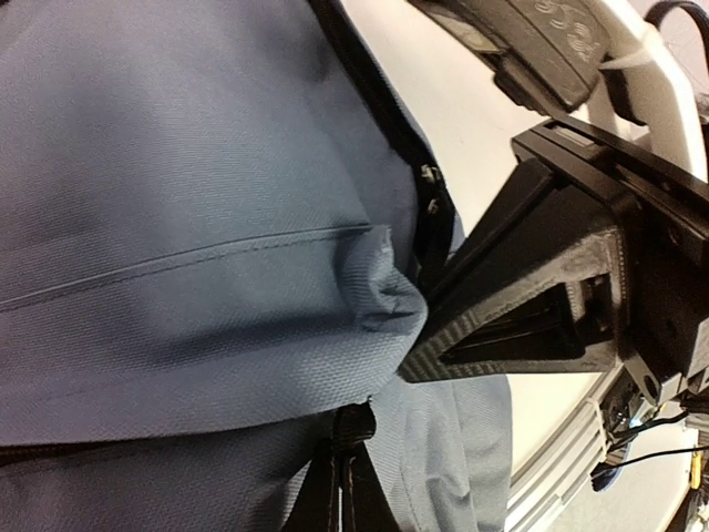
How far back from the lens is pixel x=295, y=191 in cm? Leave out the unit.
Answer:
14.0
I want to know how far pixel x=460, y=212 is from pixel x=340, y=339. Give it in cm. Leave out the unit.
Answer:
19.7
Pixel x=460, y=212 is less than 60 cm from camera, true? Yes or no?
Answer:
Yes
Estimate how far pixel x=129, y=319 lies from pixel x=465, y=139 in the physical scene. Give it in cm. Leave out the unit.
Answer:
26.8
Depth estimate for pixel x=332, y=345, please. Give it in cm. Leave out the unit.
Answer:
10.2
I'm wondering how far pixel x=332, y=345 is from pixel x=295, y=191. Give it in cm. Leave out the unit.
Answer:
6.4
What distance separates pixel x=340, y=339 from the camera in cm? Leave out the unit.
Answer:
10.5
